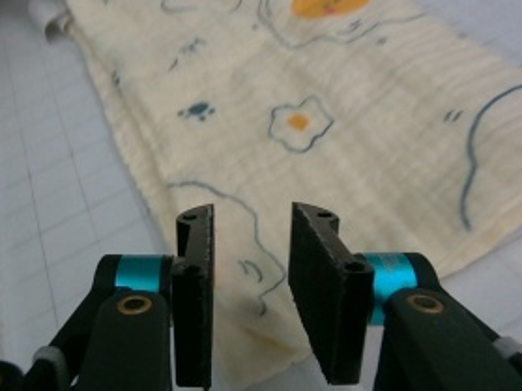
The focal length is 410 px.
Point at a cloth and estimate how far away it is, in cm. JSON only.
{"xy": [328, 105], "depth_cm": 17.8}
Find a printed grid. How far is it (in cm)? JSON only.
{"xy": [64, 210], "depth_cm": 18.3}
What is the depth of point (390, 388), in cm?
6.5
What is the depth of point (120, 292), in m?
0.071
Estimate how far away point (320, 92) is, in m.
0.183
